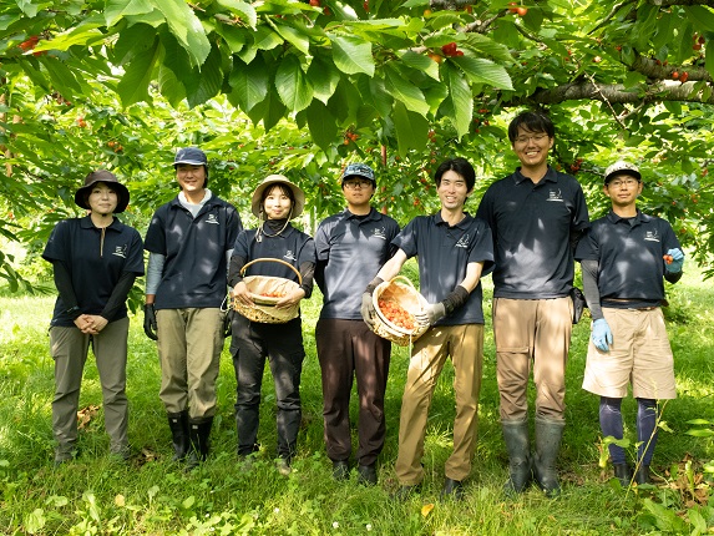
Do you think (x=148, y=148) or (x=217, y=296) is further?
(x=148, y=148)

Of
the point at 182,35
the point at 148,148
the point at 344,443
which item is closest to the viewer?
the point at 182,35

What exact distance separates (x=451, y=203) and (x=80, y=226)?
2401 mm

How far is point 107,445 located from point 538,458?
2.87 m

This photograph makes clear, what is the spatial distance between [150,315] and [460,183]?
7.11 ft

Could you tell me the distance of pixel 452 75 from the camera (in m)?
1.59

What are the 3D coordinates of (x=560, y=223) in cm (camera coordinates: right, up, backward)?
(120, 26, -359)

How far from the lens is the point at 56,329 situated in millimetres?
3927

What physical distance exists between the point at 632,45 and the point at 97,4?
247 centimetres

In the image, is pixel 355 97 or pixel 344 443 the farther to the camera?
pixel 344 443

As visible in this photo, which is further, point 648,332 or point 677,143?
point 677,143

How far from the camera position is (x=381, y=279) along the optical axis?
11.9 feet

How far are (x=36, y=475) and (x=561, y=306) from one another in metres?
3.31

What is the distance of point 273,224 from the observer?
4032mm

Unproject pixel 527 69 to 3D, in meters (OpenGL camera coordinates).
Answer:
(1.06, 1.23, -3.75)

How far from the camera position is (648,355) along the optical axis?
356 centimetres

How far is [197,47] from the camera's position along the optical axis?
1229 mm

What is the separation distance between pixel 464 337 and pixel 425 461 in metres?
1.07

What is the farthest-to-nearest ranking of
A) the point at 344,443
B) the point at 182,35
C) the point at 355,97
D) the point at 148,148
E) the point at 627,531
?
1. the point at 148,148
2. the point at 344,443
3. the point at 627,531
4. the point at 355,97
5. the point at 182,35

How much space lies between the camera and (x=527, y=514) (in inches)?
126

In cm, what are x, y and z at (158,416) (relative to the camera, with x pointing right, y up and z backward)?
(-156, -117, -483)

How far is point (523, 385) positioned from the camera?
3.60m

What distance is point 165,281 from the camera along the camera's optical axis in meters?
4.00
